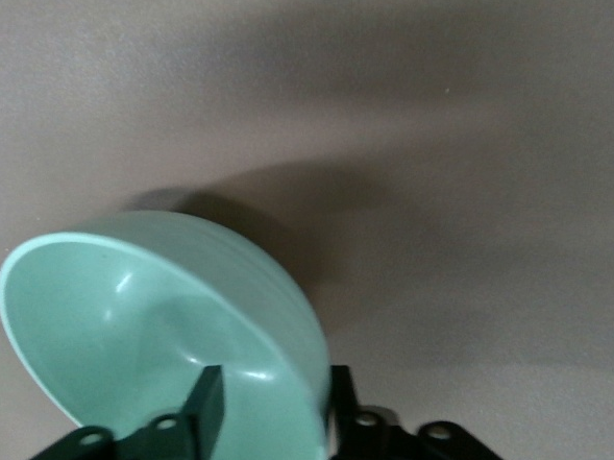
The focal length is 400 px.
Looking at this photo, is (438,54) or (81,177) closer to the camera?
(438,54)

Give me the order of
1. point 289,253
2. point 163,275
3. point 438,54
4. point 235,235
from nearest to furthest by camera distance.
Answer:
point 438,54, point 235,235, point 289,253, point 163,275

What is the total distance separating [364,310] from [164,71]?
0.117 m

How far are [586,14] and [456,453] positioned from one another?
110 millimetres

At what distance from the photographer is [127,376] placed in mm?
196

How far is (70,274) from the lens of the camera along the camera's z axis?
16.5 centimetres

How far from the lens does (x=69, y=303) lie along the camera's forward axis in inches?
6.77

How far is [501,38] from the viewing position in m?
0.105

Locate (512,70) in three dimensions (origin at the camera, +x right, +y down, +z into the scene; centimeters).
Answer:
(5.4, -4.2, 10.7)

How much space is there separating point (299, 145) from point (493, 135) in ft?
0.197

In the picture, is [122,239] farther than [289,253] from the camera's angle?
No

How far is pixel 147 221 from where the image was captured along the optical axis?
0.414ft

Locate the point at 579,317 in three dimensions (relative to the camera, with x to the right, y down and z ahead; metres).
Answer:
(0.092, 0.029, 0.135)

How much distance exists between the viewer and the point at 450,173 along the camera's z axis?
0.413ft

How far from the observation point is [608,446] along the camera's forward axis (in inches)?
6.21

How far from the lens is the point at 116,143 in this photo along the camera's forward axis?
0.537 feet

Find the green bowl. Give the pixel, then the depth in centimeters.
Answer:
(165,321), 19.7 centimeters
